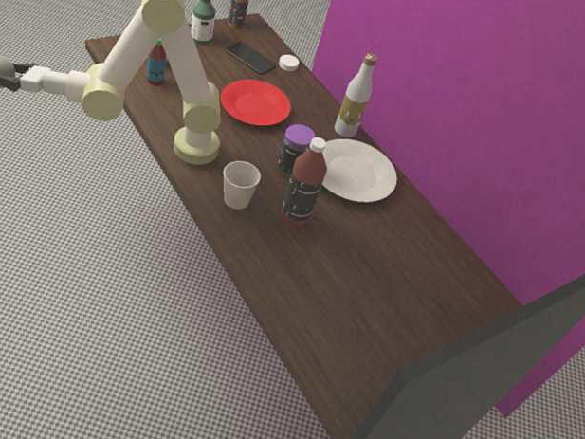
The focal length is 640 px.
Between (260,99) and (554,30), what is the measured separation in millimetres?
733

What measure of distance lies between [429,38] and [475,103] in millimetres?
237

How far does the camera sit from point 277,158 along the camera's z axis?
157.8 centimetres

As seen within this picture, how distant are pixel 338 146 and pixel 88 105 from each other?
2.089 feet

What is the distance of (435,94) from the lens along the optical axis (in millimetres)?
1871

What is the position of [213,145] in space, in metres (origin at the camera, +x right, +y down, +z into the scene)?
(-0.186, -0.175, 1.511)

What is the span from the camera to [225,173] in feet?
4.600

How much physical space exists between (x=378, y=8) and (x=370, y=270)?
0.948 metres

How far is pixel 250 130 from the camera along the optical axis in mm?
1627

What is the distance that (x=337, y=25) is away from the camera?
2157 millimetres

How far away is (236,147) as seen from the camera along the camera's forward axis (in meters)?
1.575

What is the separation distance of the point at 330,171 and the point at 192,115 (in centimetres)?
37.8

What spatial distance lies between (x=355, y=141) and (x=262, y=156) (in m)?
0.253

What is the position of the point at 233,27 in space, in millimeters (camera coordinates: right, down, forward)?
(-176, -572, 1909)

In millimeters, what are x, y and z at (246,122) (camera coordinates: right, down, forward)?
(-115, -244, 1614)

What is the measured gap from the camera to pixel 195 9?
1.757 meters

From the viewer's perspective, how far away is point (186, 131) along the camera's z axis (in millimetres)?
1477

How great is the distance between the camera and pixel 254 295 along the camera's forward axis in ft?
4.258
